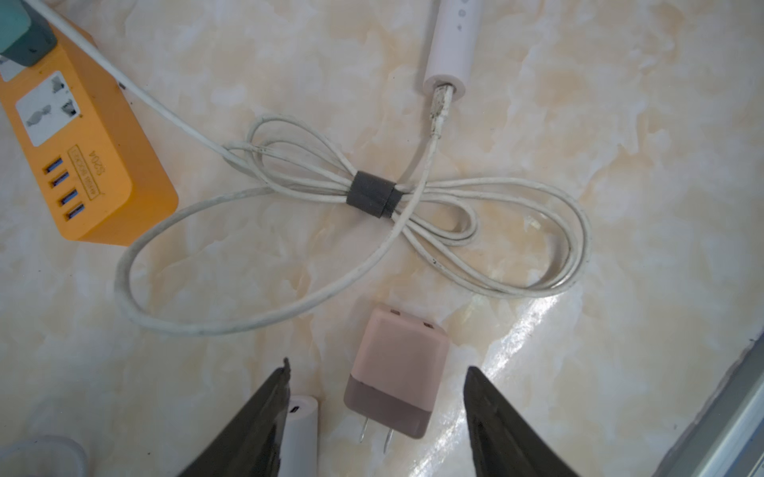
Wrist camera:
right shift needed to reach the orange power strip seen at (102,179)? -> no
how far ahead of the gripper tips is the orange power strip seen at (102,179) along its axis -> Something like 8.3 centimeters.
